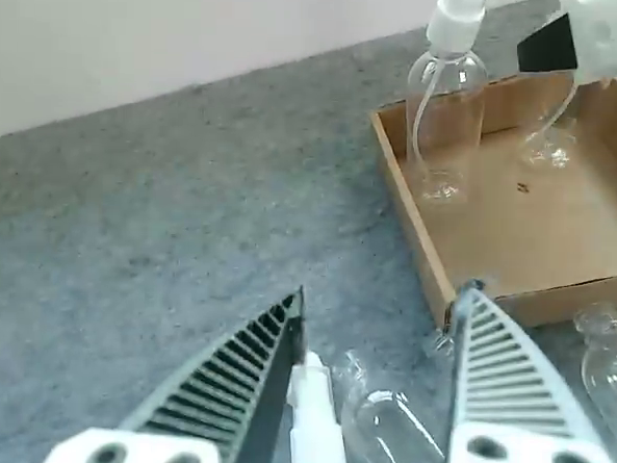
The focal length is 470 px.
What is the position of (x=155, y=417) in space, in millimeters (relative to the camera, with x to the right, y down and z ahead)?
(-28, 34, 86)

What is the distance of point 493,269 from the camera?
0.263 meters

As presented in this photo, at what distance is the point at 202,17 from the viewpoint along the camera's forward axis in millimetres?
402

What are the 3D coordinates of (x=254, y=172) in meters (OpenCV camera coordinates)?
(-0.040, -0.044, 0.349)

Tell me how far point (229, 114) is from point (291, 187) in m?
0.111

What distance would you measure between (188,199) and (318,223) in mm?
101

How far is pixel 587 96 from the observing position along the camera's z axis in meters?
0.315

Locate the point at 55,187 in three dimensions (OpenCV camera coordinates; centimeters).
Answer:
(-19.8, -3.4, 37.4)

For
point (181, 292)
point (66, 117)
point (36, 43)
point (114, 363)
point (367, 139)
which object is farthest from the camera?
point (66, 117)

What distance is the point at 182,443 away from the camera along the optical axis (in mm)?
77

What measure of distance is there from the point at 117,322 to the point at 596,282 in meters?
0.256

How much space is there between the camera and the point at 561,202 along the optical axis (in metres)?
0.286

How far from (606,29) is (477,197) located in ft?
0.403

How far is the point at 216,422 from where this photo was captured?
0.285 feet

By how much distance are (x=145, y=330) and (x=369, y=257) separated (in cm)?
13.9

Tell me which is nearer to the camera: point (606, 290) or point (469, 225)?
point (606, 290)

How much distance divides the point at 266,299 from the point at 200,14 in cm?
26.3

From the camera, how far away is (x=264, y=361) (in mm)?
106

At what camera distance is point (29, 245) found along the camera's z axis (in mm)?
337

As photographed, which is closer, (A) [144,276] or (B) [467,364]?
(B) [467,364]

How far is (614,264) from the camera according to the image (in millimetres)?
253

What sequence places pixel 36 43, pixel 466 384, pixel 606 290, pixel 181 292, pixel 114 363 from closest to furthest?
pixel 466 384
pixel 606 290
pixel 114 363
pixel 181 292
pixel 36 43
